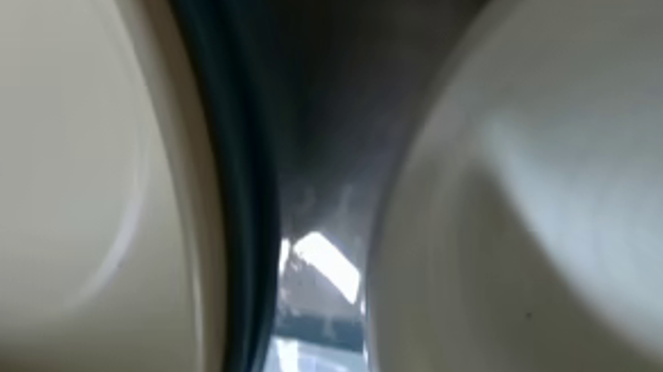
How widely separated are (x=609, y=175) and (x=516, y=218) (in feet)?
0.071

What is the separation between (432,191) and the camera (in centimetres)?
15.6

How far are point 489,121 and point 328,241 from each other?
4.9 centimetres

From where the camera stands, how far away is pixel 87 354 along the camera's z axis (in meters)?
0.177

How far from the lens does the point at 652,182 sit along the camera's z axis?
0.482 ft

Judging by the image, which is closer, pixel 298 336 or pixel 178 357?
pixel 178 357

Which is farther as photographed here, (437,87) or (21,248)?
(21,248)

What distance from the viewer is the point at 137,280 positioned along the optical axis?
0.174 m

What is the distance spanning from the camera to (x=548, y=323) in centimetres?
15.8

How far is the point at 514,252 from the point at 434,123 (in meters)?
0.033

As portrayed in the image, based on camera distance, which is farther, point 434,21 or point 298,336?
point 298,336

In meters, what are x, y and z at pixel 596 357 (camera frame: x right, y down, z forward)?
(0.059, 0.038, 0.157)

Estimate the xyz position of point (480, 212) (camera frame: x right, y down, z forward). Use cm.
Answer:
(3.2, 0.6, 15.6)

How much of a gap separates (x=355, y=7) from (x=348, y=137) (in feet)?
0.093

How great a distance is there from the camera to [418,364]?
15.6cm

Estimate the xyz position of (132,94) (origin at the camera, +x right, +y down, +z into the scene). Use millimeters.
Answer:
(-42, -20, 166)

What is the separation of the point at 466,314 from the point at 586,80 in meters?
0.056

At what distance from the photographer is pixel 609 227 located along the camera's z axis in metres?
0.152

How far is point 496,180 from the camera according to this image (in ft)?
0.506

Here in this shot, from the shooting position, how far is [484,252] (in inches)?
6.21
